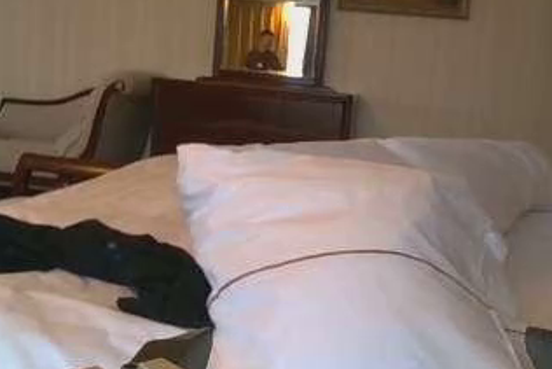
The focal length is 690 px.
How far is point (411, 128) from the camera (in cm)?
415.8
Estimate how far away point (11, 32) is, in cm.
431.8
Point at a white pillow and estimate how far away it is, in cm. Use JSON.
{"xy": [397, 322], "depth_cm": 65.2}
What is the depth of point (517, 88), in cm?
405.6
